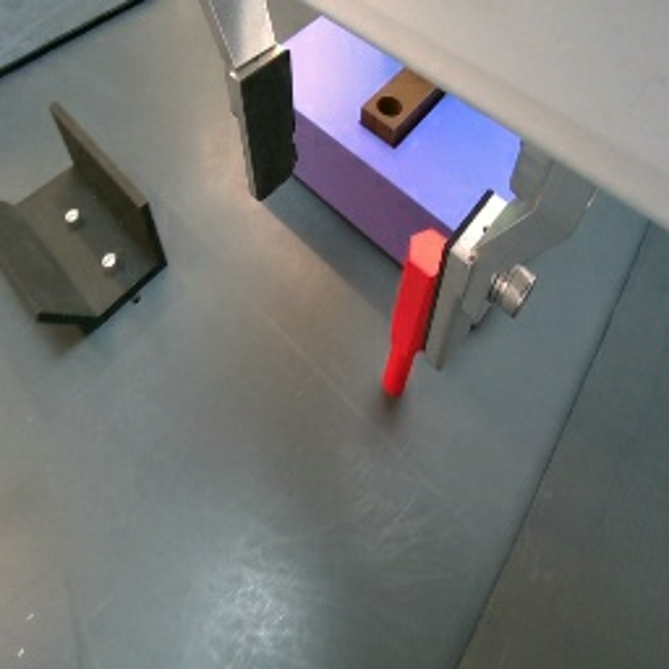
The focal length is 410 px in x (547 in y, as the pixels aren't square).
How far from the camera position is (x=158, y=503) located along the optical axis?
0.780 feet

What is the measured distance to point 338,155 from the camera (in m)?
0.301

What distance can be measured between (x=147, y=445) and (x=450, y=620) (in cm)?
19.2

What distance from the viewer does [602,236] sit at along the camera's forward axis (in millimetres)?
342

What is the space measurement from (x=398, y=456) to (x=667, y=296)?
206 mm

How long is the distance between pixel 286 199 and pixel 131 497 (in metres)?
0.206

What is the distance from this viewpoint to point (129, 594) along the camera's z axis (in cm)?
21.7

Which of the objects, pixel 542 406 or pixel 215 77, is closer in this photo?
pixel 542 406

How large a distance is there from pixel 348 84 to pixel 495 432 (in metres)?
0.226

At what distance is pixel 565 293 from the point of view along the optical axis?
12.37 inches

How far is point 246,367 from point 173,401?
0.050 metres

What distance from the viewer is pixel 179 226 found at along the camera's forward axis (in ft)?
1.074

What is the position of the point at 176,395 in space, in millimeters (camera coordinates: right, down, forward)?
(-99, 30, 266)

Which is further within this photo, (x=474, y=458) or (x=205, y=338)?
(x=205, y=338)

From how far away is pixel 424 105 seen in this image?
12.03 inches

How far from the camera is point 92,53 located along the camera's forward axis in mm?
423

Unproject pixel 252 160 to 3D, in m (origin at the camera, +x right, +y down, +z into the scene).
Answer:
(-0.029, -0.051, 0.160)

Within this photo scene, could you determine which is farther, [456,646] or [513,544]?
[513,544]

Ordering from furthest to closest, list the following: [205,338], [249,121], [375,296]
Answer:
[375,296]
[205,338]
[249,121]

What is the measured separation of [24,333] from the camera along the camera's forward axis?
28.1 cm

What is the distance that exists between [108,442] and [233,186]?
0.602 feet

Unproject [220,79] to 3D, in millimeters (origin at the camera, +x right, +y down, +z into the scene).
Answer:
(-108, -194, 411)

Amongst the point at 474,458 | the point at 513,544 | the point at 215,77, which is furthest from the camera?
the point at 215,77
